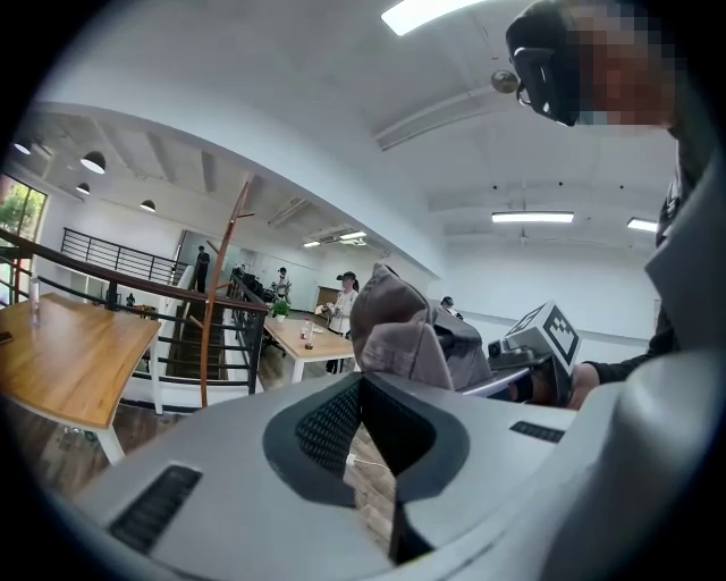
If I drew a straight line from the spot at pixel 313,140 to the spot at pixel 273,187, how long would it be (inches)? 116.7 inches
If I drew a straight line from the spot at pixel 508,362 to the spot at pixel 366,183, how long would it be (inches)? 94.2 inches
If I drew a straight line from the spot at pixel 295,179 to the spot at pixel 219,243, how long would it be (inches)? 235.1 inches
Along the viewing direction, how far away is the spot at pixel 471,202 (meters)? Maybe 2.655 meters.
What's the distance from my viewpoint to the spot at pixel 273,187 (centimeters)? 367.0 centimeters, roughly.
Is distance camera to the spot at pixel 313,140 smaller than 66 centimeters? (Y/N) N
